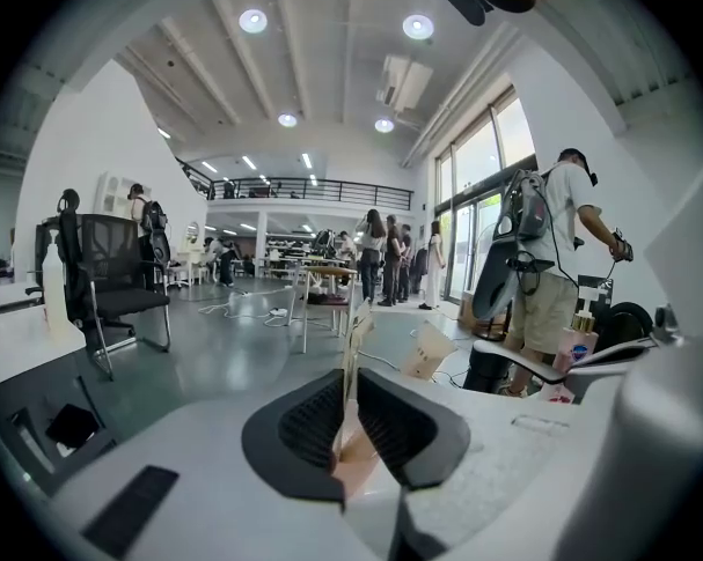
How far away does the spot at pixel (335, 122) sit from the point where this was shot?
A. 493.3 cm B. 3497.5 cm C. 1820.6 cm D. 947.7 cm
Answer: A.
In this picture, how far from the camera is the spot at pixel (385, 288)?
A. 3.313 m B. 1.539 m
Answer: A.
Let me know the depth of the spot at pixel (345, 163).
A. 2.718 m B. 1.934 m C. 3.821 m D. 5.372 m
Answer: D.
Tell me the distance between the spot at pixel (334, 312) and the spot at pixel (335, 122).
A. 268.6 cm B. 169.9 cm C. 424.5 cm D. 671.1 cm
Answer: D.
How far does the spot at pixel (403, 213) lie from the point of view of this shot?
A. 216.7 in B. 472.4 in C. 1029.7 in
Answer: A.
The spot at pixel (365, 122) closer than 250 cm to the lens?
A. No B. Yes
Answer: A.
